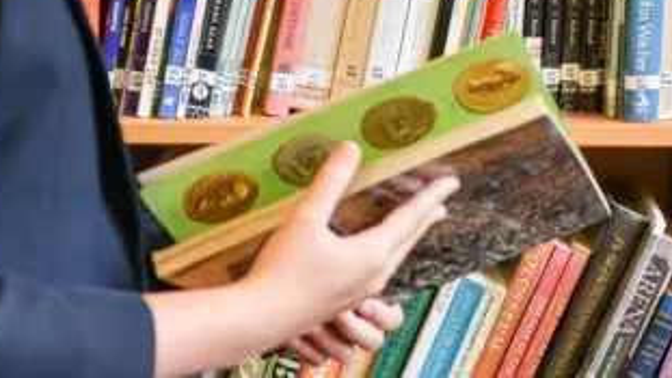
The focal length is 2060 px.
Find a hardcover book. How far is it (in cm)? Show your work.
Position in the image: (400, 160)
Edge pixels: (154, 212), (569, 143)
Apparent size = √((569 - 154)² + (212 - 143)²) = 421 px
Actual size ≈ 26.7 cm
Depth = focal length × actual size / apparent size = 2060 × 26.7 / 421 = 130.6 cm
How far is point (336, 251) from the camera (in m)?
1.239
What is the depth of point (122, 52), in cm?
152.5
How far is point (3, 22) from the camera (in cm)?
119.2
